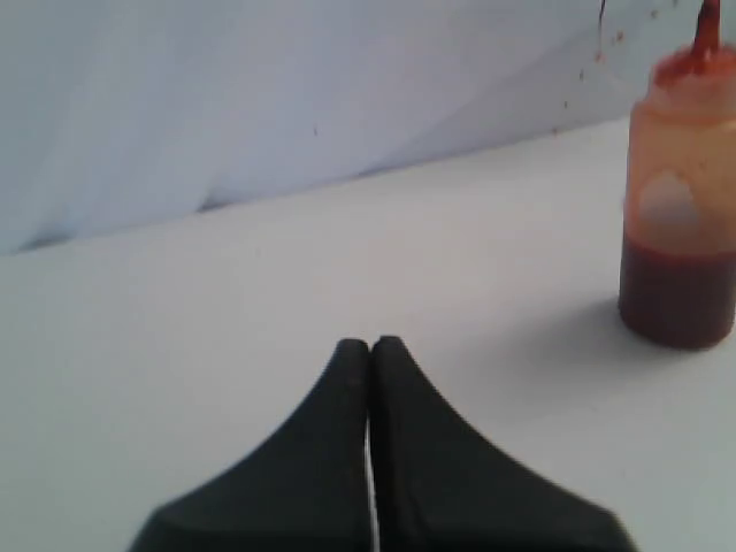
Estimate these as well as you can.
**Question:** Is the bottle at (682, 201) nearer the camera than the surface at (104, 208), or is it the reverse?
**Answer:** the bottle at (682, 201)

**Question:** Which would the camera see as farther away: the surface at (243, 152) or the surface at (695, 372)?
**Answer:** the surface at (243, 152)

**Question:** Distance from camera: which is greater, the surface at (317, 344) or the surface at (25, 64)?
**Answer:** the surface at (25, 64)

